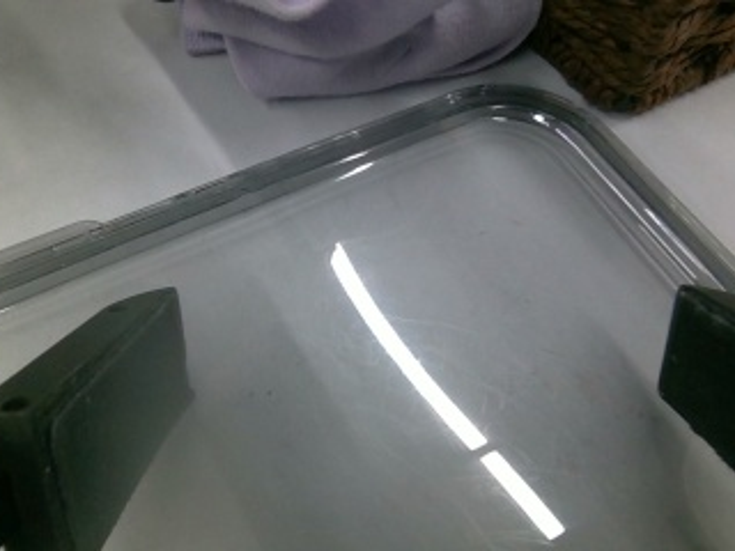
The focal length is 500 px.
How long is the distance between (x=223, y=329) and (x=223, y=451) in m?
0.026

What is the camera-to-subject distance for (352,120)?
13.8 centimetres

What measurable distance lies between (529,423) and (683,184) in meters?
0.076

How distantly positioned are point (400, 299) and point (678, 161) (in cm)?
8.4

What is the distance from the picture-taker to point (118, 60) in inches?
6.04

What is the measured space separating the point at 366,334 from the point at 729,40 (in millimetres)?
120

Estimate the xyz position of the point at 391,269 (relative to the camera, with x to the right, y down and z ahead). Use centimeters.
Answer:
(0.6, -0.1, 11.6)

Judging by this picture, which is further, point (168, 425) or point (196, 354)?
point (196, 354)

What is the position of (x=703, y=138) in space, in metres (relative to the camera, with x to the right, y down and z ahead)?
(0.091, -0.037, 0.132)

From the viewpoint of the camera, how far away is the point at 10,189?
131 millimetres

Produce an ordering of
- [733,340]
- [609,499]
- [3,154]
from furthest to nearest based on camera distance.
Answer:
[3,154]
[609,499]
[733,340]

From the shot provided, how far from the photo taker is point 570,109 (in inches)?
5.34

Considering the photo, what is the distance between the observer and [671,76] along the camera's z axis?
0.419 ft

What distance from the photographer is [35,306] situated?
11.4cm

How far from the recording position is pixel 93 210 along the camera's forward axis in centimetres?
12.7

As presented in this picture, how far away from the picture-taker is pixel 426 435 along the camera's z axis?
9.8cm

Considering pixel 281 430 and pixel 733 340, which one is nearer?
pixel 733 340

